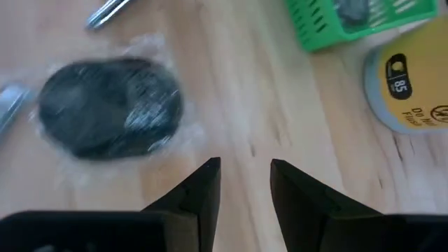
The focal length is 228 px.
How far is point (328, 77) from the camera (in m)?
0.225
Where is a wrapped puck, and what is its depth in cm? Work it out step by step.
Position in the image: (108, 106)
Edges: (106, 60), (115, 158)
Apparent size = sqrt((115 - 106)^2 + (158 - 60)^2) = 98 px
Actual size ≈ 7.1 cm
Depth = focal length * actual size / apparent size = 228 * 7.1 / 98 = 16.5 cm
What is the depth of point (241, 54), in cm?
20.2
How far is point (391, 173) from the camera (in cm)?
23.3
